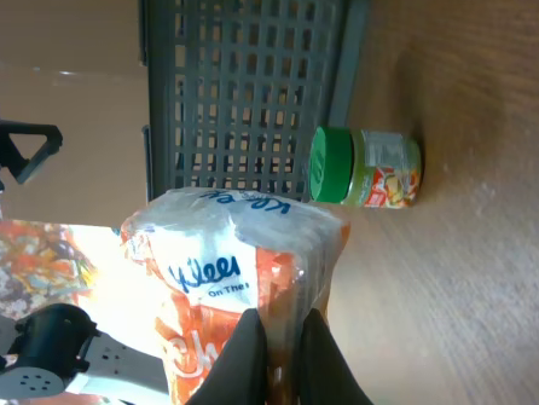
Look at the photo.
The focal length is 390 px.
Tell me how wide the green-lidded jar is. ~6.3 centimetres
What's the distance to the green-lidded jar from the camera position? ~31.4 centimetres
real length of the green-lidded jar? ~9.5 centimetres
